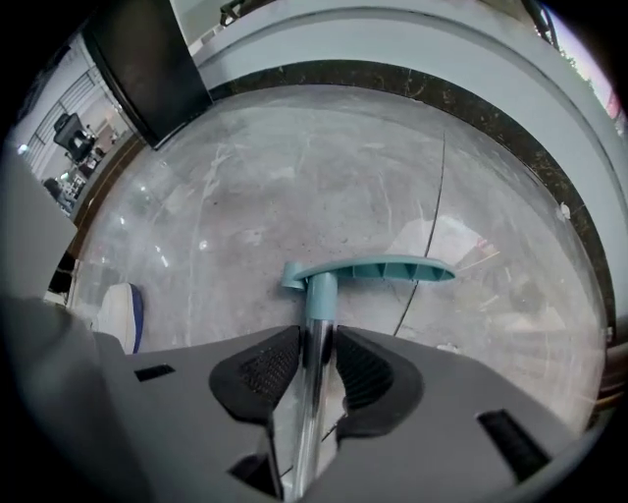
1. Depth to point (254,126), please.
around 26.5 cm
